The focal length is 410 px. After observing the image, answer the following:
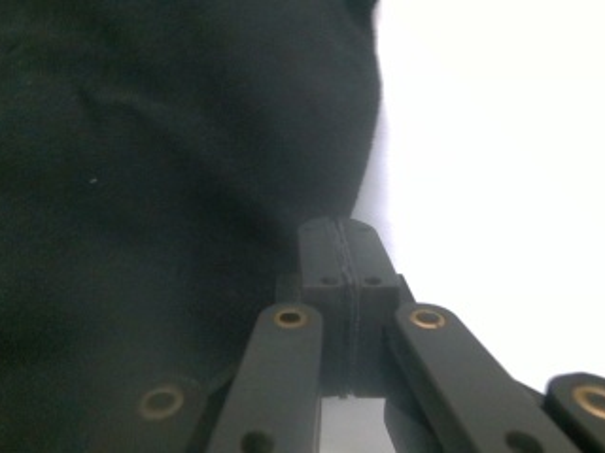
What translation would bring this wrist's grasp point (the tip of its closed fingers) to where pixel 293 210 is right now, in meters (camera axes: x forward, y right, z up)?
(0.048, -0.010, 0.012)

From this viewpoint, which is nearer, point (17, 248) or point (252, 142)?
point (17, 248)

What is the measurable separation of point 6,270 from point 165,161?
0.218ft

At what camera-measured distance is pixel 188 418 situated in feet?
0.168

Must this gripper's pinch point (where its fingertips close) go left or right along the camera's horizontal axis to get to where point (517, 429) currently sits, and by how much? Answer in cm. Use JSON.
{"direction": "right", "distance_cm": 1.8}

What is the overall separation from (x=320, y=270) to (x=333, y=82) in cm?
11.9

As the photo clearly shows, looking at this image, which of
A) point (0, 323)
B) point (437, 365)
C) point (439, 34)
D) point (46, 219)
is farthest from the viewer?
point (439, 34)

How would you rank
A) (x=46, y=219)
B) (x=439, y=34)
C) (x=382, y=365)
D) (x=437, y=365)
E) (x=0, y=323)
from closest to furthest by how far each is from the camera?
(x=437, y=365) → (x=382, y=365) → (x=0, y=323) → (x=46, y=219) → (x=439, y=34)

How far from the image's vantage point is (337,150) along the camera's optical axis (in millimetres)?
170

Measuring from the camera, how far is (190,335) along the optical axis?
0.135 meters

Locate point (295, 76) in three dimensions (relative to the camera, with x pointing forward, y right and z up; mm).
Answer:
(177, -3, 65)

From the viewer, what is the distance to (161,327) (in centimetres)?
13.4

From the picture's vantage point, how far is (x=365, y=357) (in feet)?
0.270

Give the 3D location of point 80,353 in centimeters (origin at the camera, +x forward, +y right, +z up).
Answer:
(12.6, -6.9, -4.0)

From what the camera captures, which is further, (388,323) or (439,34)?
(439,34)

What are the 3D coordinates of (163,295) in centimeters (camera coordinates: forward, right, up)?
(14.0, -4.8, -2.4)

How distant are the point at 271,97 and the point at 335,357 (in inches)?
4.84

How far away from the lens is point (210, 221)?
15.6cm

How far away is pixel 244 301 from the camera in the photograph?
144mm

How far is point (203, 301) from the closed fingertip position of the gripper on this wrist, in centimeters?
5.4

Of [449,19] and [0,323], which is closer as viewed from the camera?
[0,323]

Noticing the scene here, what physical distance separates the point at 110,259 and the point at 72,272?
0.012 meters

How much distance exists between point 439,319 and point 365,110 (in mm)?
126

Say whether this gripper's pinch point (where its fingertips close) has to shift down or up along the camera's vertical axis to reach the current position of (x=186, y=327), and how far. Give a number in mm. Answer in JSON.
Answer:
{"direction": "down", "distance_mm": 27}

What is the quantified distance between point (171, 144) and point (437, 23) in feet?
0.427

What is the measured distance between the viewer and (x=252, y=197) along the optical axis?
0.160 m

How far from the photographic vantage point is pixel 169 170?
0.162 metres
